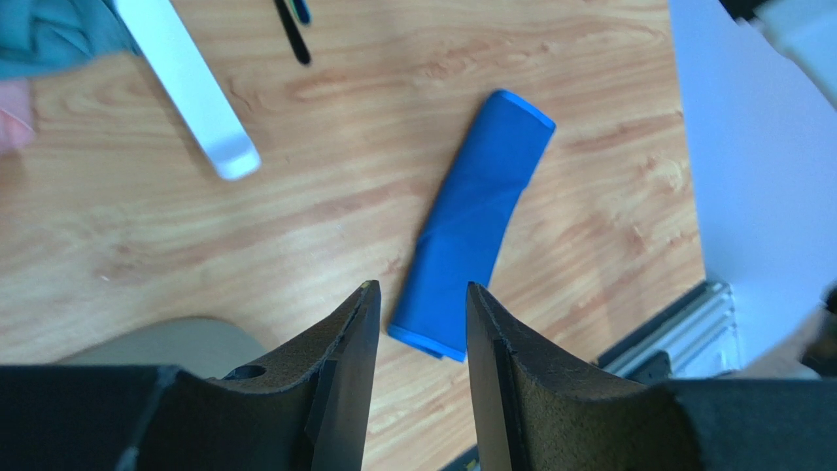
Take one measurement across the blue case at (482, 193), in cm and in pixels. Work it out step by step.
Physical size ≈ 25.0 cm
Opposite edges: (421, 350), (520, 97)
Size in the image = √((520 − 421)² + (350 − 97)²) = 272 px
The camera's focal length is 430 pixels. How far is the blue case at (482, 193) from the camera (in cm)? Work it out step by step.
Depth = focal length × physical size / size in the image = 430 × 25.0 / 272 = 39.5 cm
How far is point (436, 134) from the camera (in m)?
0.39
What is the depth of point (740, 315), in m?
0.70
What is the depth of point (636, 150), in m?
0.55
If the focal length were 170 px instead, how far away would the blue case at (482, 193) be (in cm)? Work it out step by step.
Depth = focal length × physical size / size in the image = 170 × 25.0 / 272 = 15.6 cm
